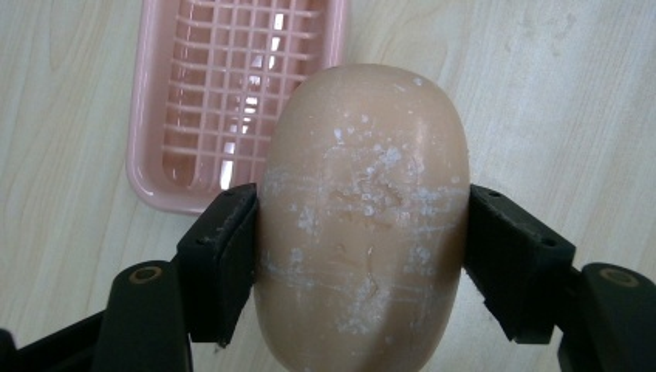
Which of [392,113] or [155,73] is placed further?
[155,73]

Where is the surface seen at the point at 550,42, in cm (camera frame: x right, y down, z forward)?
(10.9, -7.1, 16.4)

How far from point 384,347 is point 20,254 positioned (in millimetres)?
202

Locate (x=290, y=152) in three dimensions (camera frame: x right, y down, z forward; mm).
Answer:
(-9, -8, 81)

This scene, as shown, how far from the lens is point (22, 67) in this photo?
17.4 cm

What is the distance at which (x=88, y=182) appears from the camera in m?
0.174

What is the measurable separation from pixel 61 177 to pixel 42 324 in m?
0.079

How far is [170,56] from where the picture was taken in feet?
0.484

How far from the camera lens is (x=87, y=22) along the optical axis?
0.562 ft

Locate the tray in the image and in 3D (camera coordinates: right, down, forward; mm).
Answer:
[157, 117], at (-74, -30, 145)

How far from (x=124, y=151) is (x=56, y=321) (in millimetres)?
98

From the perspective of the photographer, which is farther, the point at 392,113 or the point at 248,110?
the point at 248,110

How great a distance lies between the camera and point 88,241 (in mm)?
175

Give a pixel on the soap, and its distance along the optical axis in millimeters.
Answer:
(364, 217), 76 millimeters

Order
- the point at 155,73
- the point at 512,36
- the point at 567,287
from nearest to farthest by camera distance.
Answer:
the point at 567,287 → the point at 155,73 → the point at 512,36

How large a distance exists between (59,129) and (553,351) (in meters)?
0.278

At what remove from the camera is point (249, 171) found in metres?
0.160

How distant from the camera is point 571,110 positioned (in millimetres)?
164

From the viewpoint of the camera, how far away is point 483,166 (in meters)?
0.167
